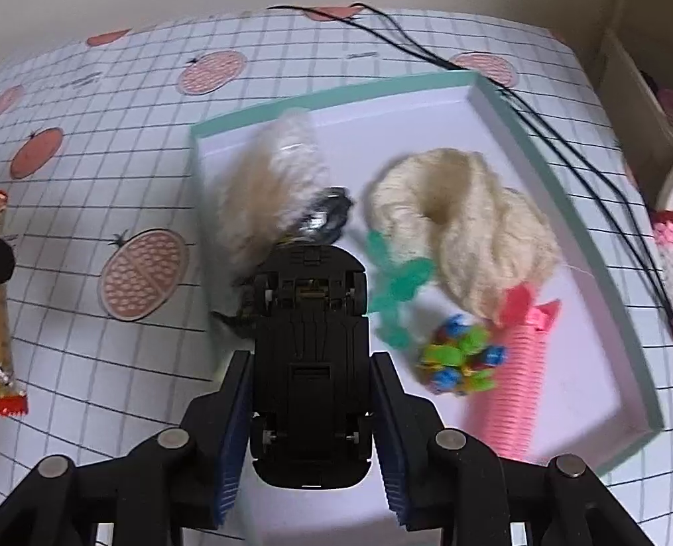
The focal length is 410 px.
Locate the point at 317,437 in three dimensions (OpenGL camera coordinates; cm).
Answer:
(-0.5, -4.6, -10.7)

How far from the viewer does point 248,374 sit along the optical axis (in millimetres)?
108

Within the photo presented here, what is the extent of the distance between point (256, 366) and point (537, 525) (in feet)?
0.28

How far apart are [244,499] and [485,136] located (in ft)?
0.98

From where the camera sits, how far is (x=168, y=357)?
22.9 centimetres

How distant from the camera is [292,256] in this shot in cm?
12.8

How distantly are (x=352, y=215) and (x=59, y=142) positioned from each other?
0.999ft

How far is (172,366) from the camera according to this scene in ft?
0.74

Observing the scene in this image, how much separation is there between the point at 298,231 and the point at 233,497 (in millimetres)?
165

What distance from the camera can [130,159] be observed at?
30.2 centimetres

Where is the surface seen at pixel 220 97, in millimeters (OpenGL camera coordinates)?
(-102, 156, -329)

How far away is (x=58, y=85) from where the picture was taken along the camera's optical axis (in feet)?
1.21

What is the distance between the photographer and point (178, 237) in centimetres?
26.6

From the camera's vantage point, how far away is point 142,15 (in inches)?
16.88

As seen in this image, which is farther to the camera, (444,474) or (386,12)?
(386,12)

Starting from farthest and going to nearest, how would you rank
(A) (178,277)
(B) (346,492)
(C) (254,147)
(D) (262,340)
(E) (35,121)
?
(E) (35,121) → (A) (178,277) → (C) (254,147) → (B) (346,492) → (D) (262,340)

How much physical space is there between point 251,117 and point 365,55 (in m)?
0.14

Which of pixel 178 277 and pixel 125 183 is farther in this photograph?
pixel 125 183

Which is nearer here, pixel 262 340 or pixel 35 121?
pixel 262 340

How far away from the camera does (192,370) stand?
0.740 feet

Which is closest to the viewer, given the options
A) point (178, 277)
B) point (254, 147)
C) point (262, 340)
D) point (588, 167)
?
point (262, 340)

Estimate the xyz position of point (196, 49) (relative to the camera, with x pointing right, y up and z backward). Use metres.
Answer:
(-0.147, 0.239, -0.370)

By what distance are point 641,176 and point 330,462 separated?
45.2 cm
